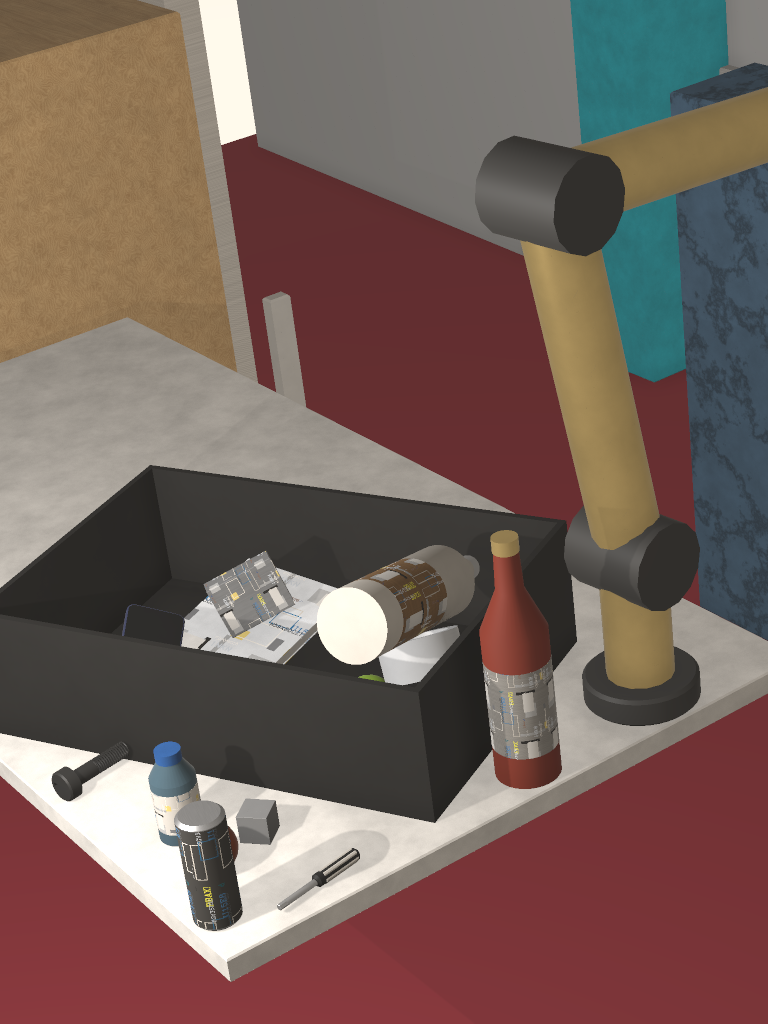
(1) Looking at this photo, what's the depth of the bolt at 75,778 in m? Just the number.
Solution: 2.58
(2) please estimate depth for point 377,545
I need it in m. Just the number.
Solution: 2.84
(3) Check whether the distance from the camera to the bottle at 396,603 exceeds 5.1 m.
Solution: No
(4) What's nearer the camera in this picture, the screwdriver at 325,875 or point 666,822?
Solution: screwdriver at 325,875
(5) please estimate depth for the box at 249,594
I need it in m. Just the number.
Solution: 2.76
(6) Camera-to-point 480,603 range in m? Just the number.
Solution: 2.81
